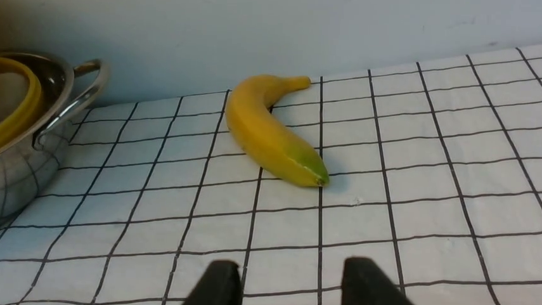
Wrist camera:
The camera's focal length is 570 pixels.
Query: Say the depth of the spot at (225, 94).
1. 0.342 m
2. 0.572 m
Result: 2.
Query: I'm wondering how far the spot at (446, 6) is from the spot at (500, 0).
1. 0.029 m
2. 0.047 m
3. 0.018 m
Result: 2.
Query: Give me the depth of the spot at (135, 198).
1. 0.928 m
2. 0.215 m
3. 0.446 m
4. 0.103 m
Result: 3.
Query: Guess how far the spot at (459, 270) is from the lens.
1. 0.158 m
2. 0.329 m
3. 0.684 m
Result: 2.
